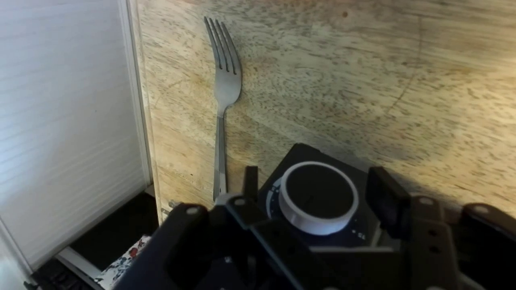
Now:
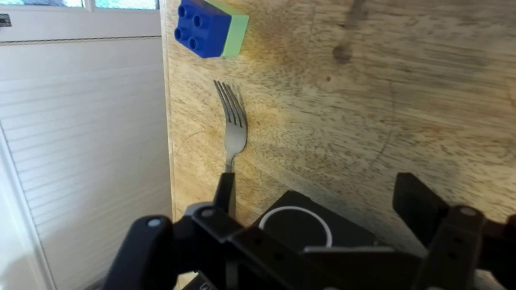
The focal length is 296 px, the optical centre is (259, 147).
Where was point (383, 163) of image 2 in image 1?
[400, 110]
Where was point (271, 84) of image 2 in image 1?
[273, 22]
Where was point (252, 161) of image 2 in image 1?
[247, 112]
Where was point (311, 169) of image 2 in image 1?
[317, 119]
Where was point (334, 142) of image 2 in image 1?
[346, 89]
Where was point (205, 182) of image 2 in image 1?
[191, 137]
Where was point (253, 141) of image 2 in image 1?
[249, 90]
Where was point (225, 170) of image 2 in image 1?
[216, 123]
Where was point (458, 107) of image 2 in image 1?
[494, 46]
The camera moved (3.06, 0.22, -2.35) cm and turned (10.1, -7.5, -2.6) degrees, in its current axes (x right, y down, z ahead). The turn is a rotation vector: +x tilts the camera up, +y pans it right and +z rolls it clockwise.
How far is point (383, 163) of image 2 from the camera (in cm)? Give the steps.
In image 1: (400, 110)
Lens distortion: small
Without the rotation = (400, 110) rotated by (-10.1, 7.5, 2.6) degrees = (451, 169)
Shift in x = 451 − 383 = 68 px
Pixels from centre = 451 − 259 = 192 px
Depth = (focal length × move right − pixels from centre × move ahead) ÷ shift = (296 × 3.06 − 192 × (-2.35)) ÷ 68 = (905.76 − (-451.2)) ÷ 68 = 1356.96 ÷ 68 = 20.0 cm
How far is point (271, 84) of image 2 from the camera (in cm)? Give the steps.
In image 1: (273, 22)
Lens distortion: small
Without the rotation = (273, 22) rotated by (-10.1, 7.5, 2.6) degrees = (315, 80)
Shift in x = 315 − 271 = 44 px
Pixels from centre = 315 − 259 = 56 px
Depth = (focal length × move right − pixels from centre × move ahead) ÷ shift = (296 × 3.06 − 56 × (-2.35)) ÷ 44 = (905.76 − (-131.6)) ÷ 44 = 1037.36 ÷ 44 = 23.6 cm
